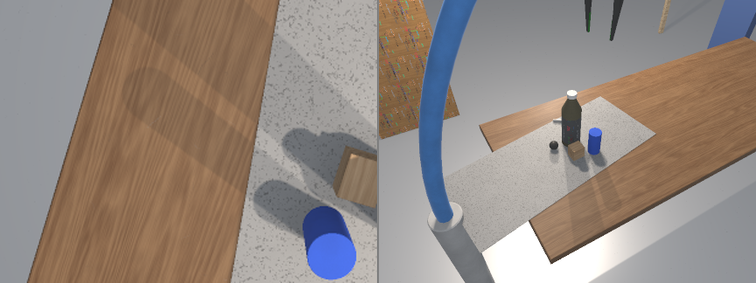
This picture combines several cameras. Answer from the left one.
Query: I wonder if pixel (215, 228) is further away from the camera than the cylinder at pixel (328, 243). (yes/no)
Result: yes
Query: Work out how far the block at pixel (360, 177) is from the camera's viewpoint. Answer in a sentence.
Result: The block at pixel (360, 177) has a depth from the camera of 530 mm.
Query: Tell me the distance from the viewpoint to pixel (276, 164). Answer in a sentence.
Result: In this image, the depth of pixel (276, 164) is roughly 582 mm.
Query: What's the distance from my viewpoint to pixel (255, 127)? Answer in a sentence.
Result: The camera sees pixel (255, 127) at a depth of 580 mm.
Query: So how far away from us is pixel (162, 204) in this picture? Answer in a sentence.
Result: The distance from the camera to pixel (162, 204) is 605 mm.
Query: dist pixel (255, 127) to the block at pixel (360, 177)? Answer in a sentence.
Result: The 3D distance between pixel (255, 127) and the block at pixel (360, 177) comes to 111 mm.
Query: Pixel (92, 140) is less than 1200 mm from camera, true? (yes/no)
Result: yes
